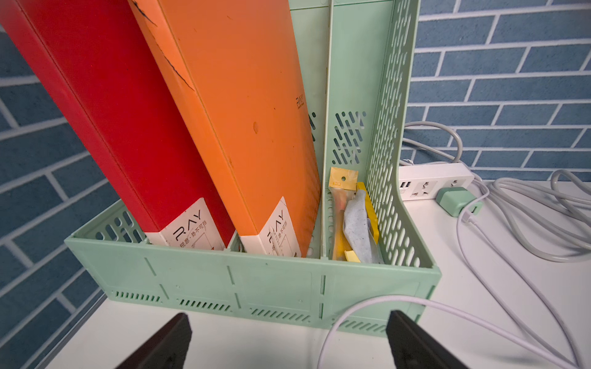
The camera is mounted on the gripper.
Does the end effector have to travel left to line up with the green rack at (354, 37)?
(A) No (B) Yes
(A) No
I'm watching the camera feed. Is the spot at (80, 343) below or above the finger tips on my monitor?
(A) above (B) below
(B) below
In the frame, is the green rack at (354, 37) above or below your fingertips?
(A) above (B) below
(A) above
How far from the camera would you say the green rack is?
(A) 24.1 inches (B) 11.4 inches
(B) 11.4 inches
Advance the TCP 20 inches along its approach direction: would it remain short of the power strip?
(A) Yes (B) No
(B) No
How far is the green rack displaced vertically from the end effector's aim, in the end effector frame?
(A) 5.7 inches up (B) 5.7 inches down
(A) 5.7 inches up
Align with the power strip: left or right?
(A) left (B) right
(B) right
